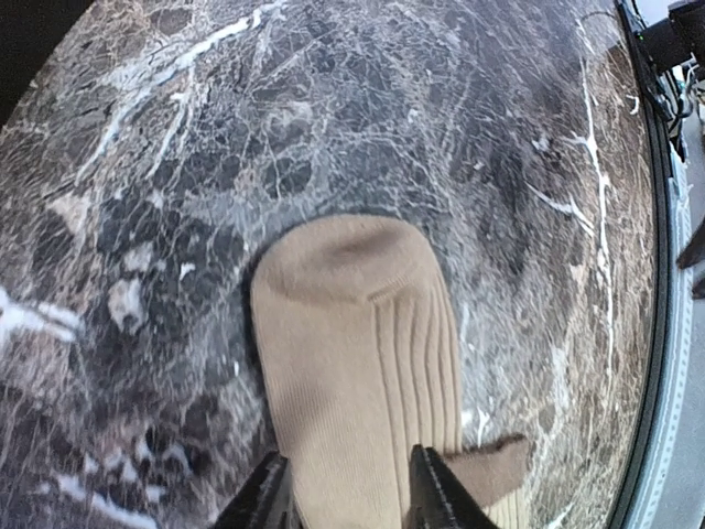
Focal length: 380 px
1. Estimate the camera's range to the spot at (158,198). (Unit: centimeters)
11.2 centimeters
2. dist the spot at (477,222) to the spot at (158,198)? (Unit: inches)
5.2 inches
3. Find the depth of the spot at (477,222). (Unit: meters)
0.164 meters
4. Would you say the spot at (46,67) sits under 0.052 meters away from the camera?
Nope
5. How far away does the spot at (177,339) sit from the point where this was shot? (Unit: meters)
0.110 meters
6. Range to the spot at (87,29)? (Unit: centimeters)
10.5 centimeters
